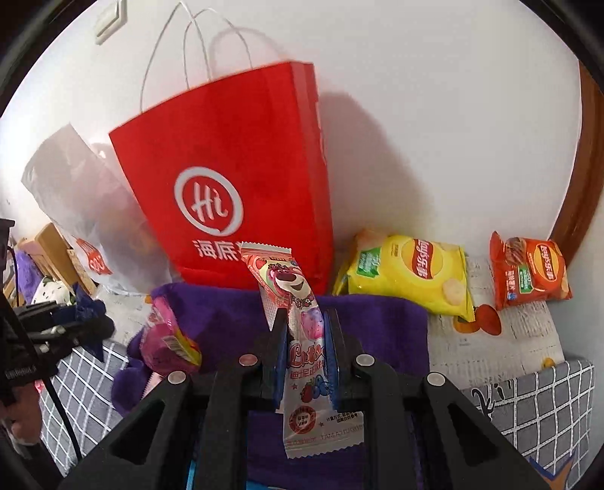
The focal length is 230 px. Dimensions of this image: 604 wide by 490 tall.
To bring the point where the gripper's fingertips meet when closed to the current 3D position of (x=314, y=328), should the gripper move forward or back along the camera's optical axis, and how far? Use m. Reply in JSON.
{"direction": "back", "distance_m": 0.021}

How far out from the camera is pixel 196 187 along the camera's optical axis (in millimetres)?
209

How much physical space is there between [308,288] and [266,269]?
0.025 m

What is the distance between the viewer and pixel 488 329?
22.8 centimetres

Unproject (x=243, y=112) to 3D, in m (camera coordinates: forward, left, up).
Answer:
(0.148, 0.047, 0.109)

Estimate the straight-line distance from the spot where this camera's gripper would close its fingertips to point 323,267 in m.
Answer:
0.136

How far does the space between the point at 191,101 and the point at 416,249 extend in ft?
1.001

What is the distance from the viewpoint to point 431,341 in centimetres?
23.6

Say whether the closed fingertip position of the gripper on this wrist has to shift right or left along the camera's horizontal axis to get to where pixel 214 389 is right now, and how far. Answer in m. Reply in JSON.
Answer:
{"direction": "left", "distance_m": 0.030}

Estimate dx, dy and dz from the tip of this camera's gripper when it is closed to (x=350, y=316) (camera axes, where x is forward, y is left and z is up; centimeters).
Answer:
(12.6, -5.0, -3.2)

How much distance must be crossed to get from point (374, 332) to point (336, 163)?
0.213m

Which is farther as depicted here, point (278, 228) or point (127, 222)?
point (127, 222)

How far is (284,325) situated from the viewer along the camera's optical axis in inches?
4.01

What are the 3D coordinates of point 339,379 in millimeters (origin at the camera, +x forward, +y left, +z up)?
(72, -12, -43)

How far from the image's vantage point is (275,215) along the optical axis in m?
0.213

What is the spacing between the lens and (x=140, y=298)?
1.123ft

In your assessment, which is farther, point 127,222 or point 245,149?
point 127,222

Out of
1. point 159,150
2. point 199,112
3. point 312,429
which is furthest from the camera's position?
point 159,150

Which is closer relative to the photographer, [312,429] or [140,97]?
[312,429]

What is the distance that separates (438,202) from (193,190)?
31.6 cm

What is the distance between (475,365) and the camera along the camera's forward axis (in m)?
0.196

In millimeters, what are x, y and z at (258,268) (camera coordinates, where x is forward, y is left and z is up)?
(127, 26, -7)

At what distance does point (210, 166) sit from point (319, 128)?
0.114m

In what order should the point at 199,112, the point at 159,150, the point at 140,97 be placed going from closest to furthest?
the point at 199,112 → the point at 159,150 → the point at 140,97

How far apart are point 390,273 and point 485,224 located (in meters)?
0.203

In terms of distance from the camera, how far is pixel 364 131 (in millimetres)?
251

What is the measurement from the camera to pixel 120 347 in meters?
0.252
